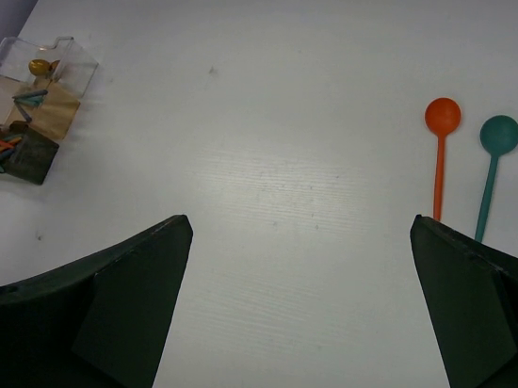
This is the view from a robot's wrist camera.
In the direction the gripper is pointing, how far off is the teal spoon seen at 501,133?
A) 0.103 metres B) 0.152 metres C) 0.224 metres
C) 0.224 metres
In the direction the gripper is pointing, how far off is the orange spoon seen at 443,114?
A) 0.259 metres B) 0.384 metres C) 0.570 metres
A) 0.259 metres
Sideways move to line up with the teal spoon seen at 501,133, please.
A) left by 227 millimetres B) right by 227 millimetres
B) right by 227 millimetres
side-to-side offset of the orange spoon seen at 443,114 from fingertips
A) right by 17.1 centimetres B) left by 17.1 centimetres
A) right by 17.1 centimetres
